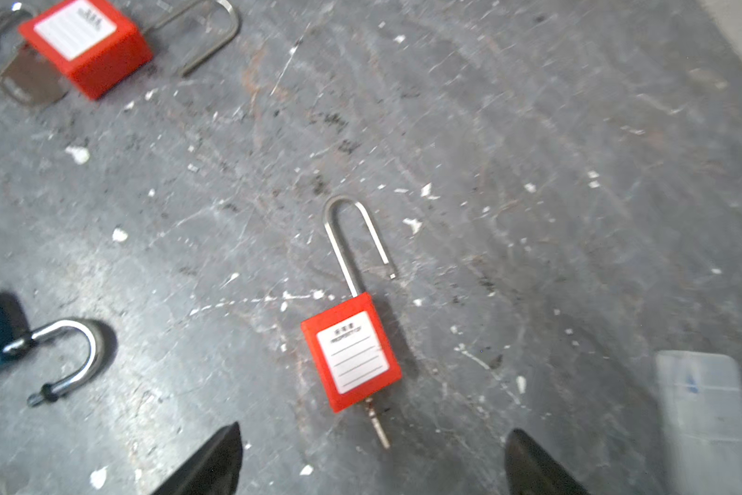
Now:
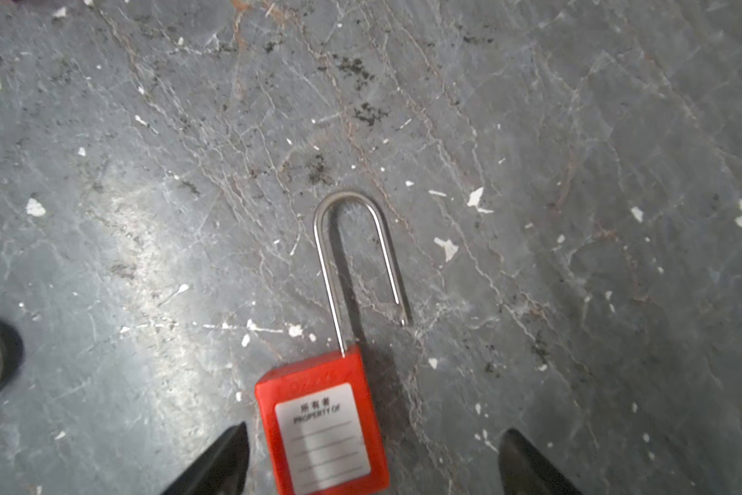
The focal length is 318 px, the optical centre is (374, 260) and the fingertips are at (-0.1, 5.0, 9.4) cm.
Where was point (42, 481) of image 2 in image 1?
[137, 438]
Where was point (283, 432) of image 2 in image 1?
[325, 350]
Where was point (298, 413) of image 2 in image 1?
[333, 336]
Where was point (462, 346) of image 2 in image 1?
[435, 288]
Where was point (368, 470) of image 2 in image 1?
[386, 367]
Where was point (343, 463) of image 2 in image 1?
[369, 365]
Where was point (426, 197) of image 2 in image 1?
[394, 194]
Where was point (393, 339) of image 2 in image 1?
[388, 290]
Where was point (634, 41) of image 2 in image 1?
[505, 86]
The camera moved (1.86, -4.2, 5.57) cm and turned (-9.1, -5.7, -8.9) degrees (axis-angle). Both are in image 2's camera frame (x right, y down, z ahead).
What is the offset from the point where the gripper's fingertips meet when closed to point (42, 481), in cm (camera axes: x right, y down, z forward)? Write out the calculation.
Match in image 1: (137, 438)
Lens distortion: small
Without the rotation = (137, 438) rotated by (9.1, 5.7, 8.9) degrees = (178, 337)
Parallax in y = 337 - 481 = -144 px
Pixels from centre = 337 - 260 = 77 px
Depth = (focal length * move down - pixels from centre * move ahead) / parallax = (318 * (-4.2) - 77 * 5.57) / (-144) = (-1335.6 - 428.89) / (-144) = -1764.49 / (-144) = 12.3 cm
Right of the camera: about -12.9 cm
Down from the camera: about 8.0 cm
Offset = (right, down, depth) - fingertips = (-12.9, 8.0, 12.3) - (-0.1, 5.0, 9.4) = (-12.8, 3.0, 2.9) cm
Between the fingers? no
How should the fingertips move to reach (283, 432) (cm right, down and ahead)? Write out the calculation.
Match in image 1: (325, 350)
Lens distortion: small
Without the rotation = (325, 350) rotated by (9.1, 5.7, 8.9) degrees = (349, 291)
Parallax in y = 291 - 432 = -141 px
Pixels from centre = 291 - 260 = 31 px
Depth = (focal length * move down - pixels from centre * move ahead) / parallax = (318 * (-4.2) - 31 * 5.57) / (-141) = (-1335.6 - 172.67) / (-141) = -1508.27 / (-141) = 10.7 cm
Right of the camera: about -3.0 cm
Down from the camera: about 5.4 cm
Offset = (right, down, depth) - fingertips = (-3.0, 5.4, 10.7) - (-0.1, 5.0, 9.4) = (-2.9, 0.4, 1.3) cm
Between the fingers? maybe
